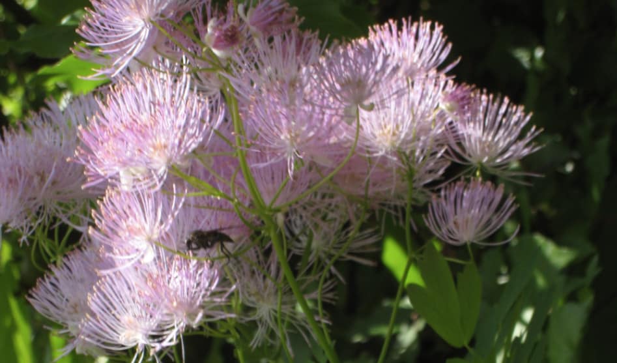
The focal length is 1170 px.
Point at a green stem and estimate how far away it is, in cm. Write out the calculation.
Pixel: (241, 144)
Edge pixels: (224, 77), (258, 208)
Size in pixels = √((258 − 224)² + (208 − 77)²) = 135 px
Physical size ≈ 2.5 cm
Distance = focal length × physical size / size in pixels = 1170 × 2.5 / 135 = 21.7 cm
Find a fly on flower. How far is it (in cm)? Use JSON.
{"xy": [208, 240], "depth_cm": 22.3}
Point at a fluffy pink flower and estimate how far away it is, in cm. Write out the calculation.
Pixel: (145, 130)
Edge pixels: (85, 171), (196, 94)
Size in pixels = √((196 − 85)² + (171 − 94)²) = 135 px
Physical size ≈ 2.5 cm
Distance = focal length × physical size / size in pixels = 1170 × 2.5 / 135 = 21.7 cm
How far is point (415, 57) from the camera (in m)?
0.24
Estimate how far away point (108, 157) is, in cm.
21.5
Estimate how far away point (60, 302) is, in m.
0.24
